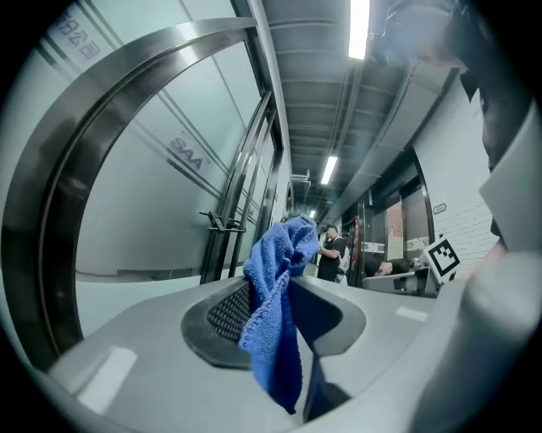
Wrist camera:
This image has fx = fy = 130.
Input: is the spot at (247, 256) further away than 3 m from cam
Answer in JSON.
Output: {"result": false}
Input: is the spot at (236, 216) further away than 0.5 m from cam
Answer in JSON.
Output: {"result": true}
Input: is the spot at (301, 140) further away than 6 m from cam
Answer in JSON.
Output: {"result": false}
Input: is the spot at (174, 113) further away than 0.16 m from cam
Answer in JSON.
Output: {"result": true}
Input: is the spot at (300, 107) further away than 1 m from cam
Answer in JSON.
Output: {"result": true}
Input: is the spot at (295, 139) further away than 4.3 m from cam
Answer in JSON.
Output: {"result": false}
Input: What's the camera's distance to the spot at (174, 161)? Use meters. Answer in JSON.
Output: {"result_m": 0.42}
